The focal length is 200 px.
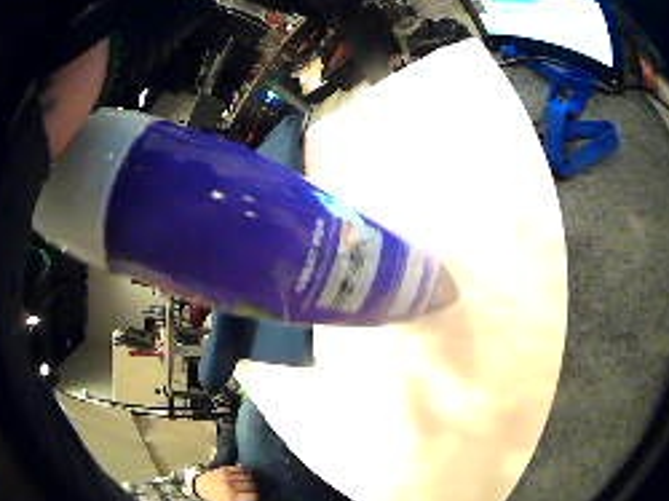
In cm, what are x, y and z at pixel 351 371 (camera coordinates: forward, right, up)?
(13.2, 1.1, -8.8)

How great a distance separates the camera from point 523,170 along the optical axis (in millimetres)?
68

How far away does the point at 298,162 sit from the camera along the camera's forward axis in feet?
0.80

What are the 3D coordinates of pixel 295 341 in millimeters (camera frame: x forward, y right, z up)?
(174, -37, -83)

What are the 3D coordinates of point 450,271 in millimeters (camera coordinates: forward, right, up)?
(94, 60, -11)

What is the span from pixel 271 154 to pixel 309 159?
0.06m

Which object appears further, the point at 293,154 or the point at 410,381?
the point at 293,154

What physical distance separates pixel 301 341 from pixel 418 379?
0.352ft

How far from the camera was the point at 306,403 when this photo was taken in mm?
166

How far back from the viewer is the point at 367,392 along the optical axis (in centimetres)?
11.7

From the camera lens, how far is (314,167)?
236 mm

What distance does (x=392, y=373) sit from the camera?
0.11m

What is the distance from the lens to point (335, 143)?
0.21 m

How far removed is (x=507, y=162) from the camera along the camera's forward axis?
7.5 cm

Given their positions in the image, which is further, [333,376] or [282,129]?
[282,129]

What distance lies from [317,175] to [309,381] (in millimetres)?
217

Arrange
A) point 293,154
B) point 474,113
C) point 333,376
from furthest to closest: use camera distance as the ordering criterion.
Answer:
point 293,154 > point 333,376 > point 474,113

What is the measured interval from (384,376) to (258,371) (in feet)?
0.72

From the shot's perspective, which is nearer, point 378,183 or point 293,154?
point 378,183

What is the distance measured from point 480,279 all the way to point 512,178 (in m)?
0.05

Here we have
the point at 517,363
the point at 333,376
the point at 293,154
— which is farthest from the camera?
the point at 293,154

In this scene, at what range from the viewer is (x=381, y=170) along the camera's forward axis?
0.494ft

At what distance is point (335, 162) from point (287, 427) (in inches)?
12.00
